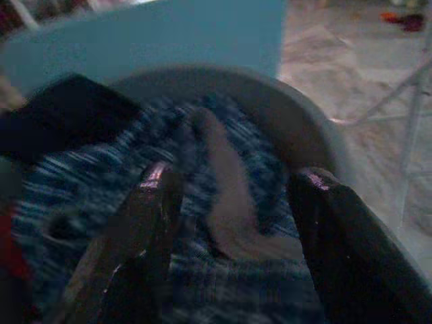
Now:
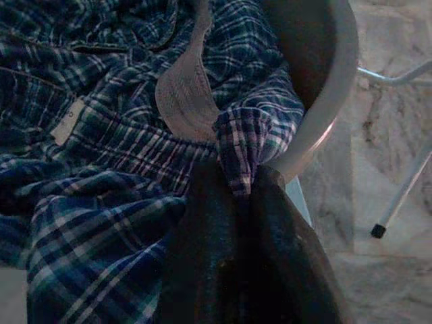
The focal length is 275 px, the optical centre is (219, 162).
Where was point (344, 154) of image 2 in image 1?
hidden
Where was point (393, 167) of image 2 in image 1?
[377, 195]
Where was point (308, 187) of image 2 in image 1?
hidden
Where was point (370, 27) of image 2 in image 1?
[314, 81]
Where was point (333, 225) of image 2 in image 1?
hidden
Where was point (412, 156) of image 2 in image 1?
[389, 181]
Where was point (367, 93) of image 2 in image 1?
hidden
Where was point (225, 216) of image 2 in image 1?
on the gripper
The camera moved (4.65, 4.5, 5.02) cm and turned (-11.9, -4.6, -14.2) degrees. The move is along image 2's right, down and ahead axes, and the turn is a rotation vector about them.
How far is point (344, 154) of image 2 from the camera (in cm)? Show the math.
In image 1: hidden, so can't triangulate
Depth by eye ≈ 79.1 cm
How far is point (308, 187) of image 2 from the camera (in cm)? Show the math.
In image 1: hidden, so can't triangulate
Depth by eye ≈ 74.1 cm
